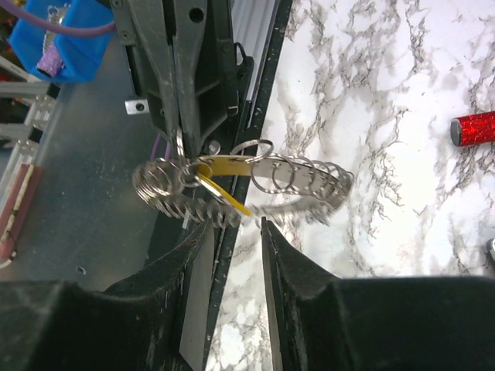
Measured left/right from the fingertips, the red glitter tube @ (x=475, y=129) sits 29 centimetres to the right.
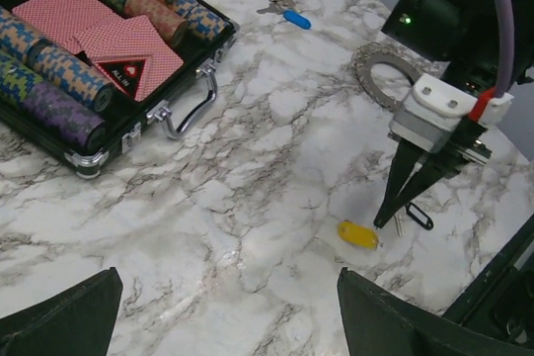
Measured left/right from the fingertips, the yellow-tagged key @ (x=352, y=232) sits 13 centimetres to the right.
